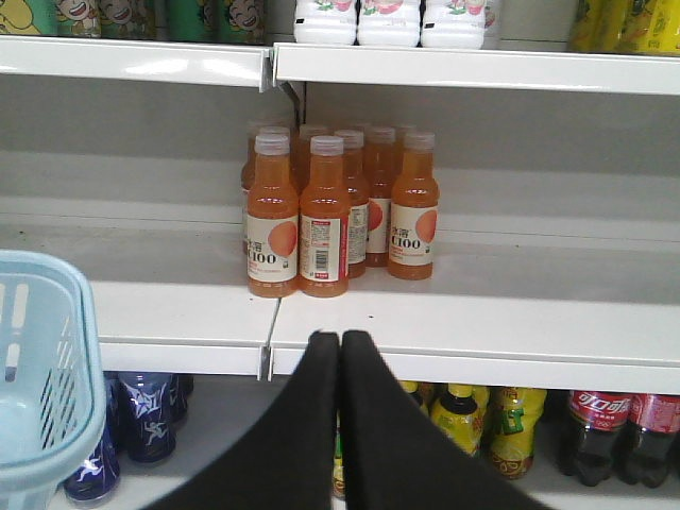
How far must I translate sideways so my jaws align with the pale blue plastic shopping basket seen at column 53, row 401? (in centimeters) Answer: left by 20.4
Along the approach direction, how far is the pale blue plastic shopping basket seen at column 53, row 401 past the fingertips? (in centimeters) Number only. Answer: 21.8
